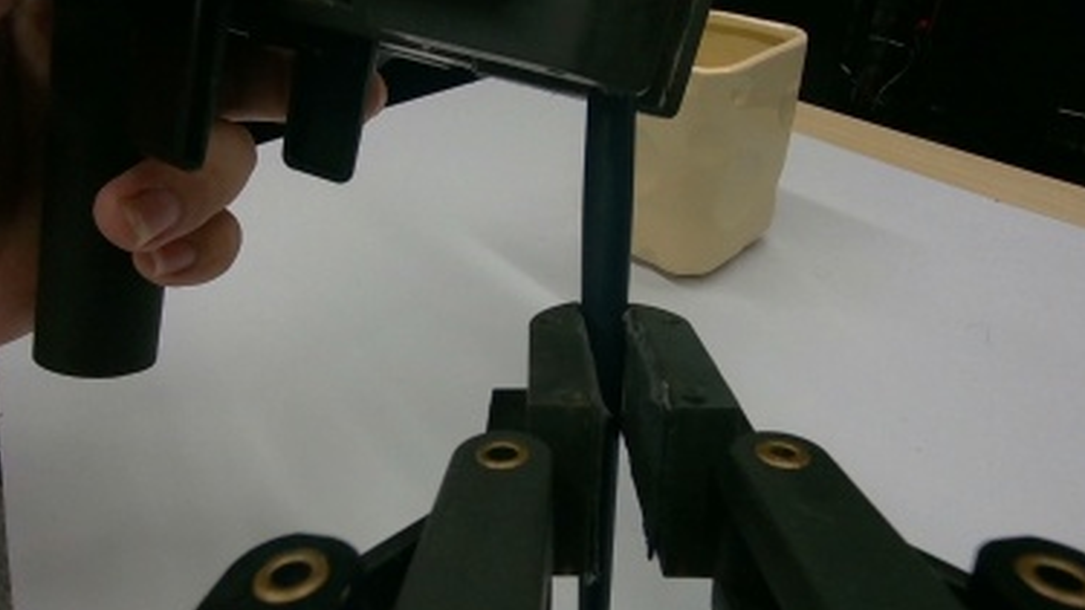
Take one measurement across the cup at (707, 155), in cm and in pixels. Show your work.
Real span ~ 13.1 cm
Endpoints: (684, 273), (736, 15)
Span in pixels = sqrt((736 - 684)**2 + (273 - 15)**2) = 263 px
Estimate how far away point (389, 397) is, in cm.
27.1
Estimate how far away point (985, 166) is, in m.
0.45
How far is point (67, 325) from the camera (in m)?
0.15
